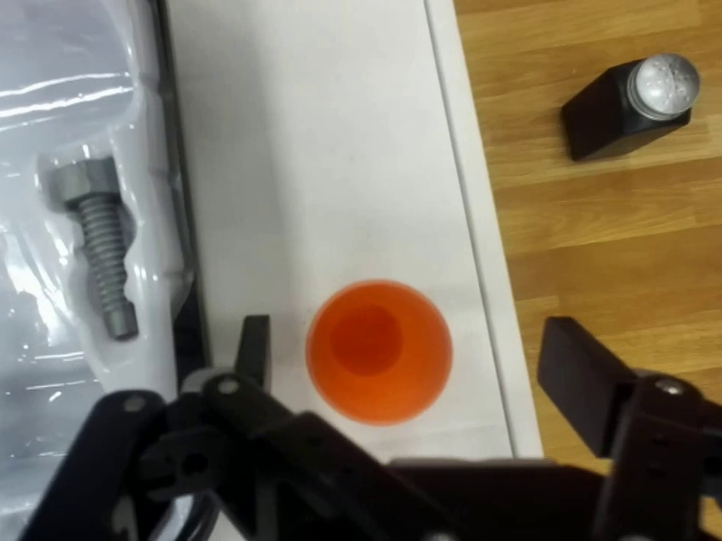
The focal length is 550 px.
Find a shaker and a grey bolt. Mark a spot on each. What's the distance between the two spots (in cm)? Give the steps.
Shaker: at (629, 106), depth: about 26.3 cm
Grey bolt: at (101, 236), depth: about 16.4 cm
Difference in the image plane: about 22.6 cm
Depth difference = 26.3 - 16.4 = 9.9 cm
Straight-line distance = sqrt(difference in the image plane^2 + depth difference^2) = sqrt(22.6^2 + 9.9^2) = 24.7 cm
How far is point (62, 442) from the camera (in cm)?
20.3
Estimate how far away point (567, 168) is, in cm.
31.6
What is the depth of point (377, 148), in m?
0.218
